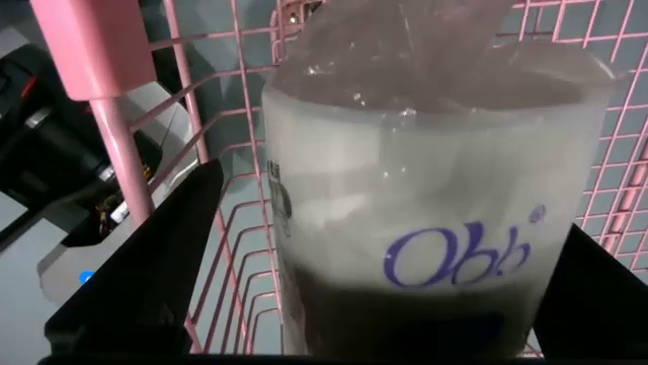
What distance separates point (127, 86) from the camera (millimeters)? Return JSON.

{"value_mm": 104}

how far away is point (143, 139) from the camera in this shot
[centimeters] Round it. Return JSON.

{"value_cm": 61}

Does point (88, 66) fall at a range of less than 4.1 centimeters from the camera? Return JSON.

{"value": false}

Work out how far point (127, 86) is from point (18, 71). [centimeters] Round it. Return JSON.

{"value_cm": 67}

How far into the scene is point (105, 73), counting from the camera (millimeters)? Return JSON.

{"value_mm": 97}

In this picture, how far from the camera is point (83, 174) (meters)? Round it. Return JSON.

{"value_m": 0.66}

